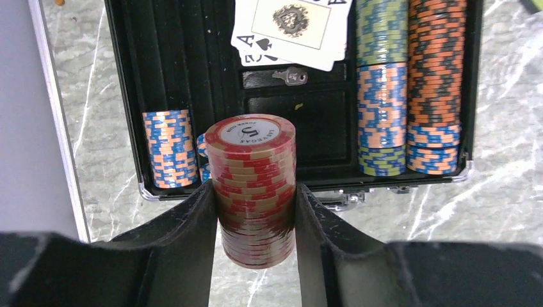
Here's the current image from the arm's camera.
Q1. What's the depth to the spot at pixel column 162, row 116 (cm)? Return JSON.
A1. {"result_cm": 22.9}

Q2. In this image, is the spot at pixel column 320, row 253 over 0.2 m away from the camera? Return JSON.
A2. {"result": false}

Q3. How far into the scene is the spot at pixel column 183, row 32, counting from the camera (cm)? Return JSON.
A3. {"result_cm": 24.7}

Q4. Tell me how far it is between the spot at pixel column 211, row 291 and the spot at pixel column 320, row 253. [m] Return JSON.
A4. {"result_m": 0.288}

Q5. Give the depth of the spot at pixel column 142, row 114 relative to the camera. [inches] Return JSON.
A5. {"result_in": 9.3}

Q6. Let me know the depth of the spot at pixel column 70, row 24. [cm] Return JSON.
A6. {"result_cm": 26.1}

